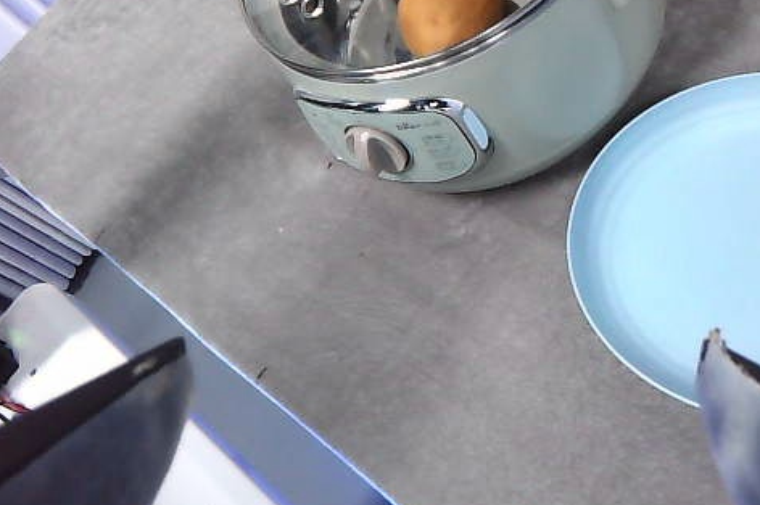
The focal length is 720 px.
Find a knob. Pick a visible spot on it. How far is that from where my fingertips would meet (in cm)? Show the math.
Where the fingertips would meet: pixel (446, 357), depth ≈ 13.4 cm
Knob: pixel (379, 155), depth ≈ 41.2 cm
Forward = object depth - fingertip depth = 41.2 - 13.4 = 27.8 cm
Right of the fingertips ≈ -3.9 cm
Down from the fingertips ≈ -6.2 cm
Total distance = √(forward² + right² + down²) = √(27.8² + (-3.9)² + (-6.2)²) = 28.7 cm
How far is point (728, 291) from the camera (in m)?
0.387
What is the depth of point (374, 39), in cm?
51.2
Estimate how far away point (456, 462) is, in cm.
40.0
